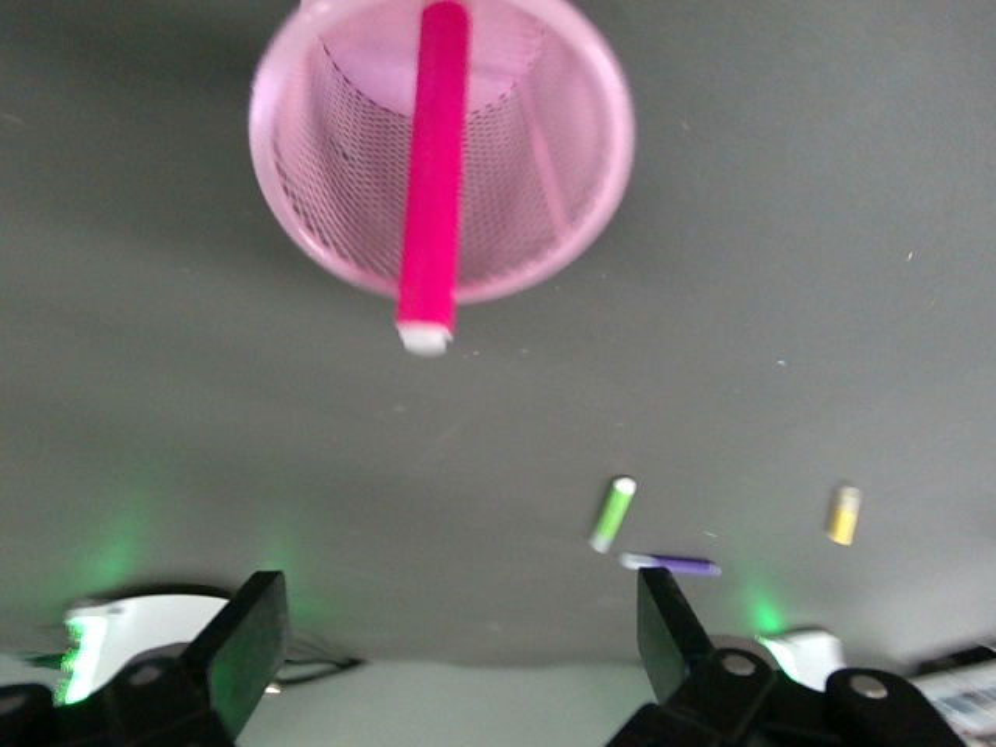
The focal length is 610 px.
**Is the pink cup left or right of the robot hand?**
Left

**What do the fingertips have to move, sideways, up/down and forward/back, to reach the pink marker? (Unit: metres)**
Left: 0.008 m, up: 0.117 m and forward: 0.004 m

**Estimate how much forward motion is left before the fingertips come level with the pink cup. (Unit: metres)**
About 0.015 m

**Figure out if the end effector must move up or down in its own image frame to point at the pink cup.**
Up

